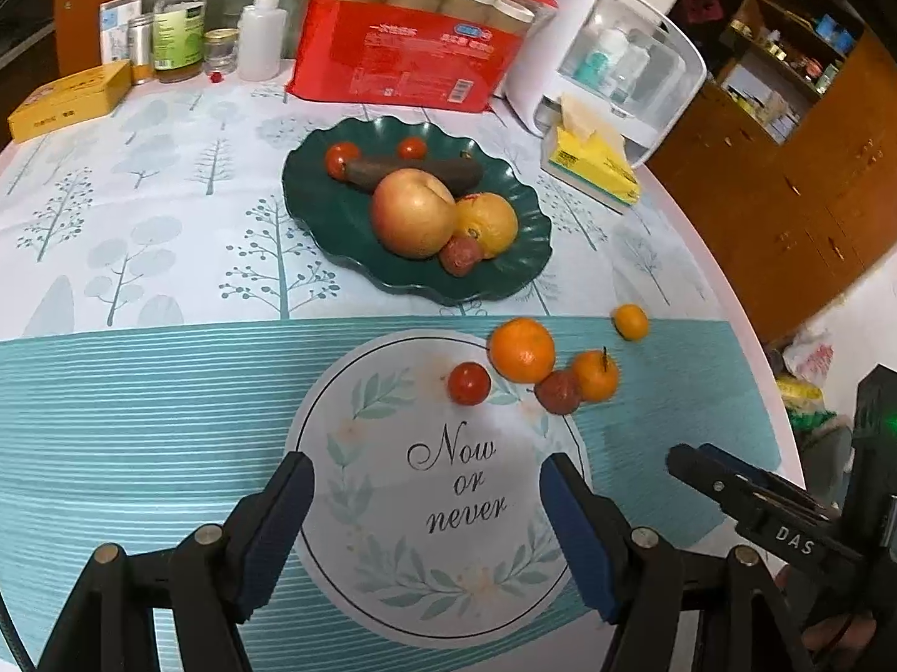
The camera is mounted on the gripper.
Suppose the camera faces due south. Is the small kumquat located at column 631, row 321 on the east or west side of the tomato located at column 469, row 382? West
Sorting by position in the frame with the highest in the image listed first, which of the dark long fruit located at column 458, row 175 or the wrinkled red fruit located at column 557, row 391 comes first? The dark long fruit
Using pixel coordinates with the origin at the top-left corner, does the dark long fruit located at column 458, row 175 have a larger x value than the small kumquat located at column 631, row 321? No
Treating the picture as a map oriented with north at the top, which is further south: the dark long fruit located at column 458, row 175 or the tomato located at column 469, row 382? The tomato
